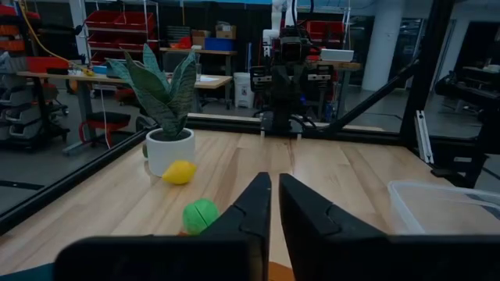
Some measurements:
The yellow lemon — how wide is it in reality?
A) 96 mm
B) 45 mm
B
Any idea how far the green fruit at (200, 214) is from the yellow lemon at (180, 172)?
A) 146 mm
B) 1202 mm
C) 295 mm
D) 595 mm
A
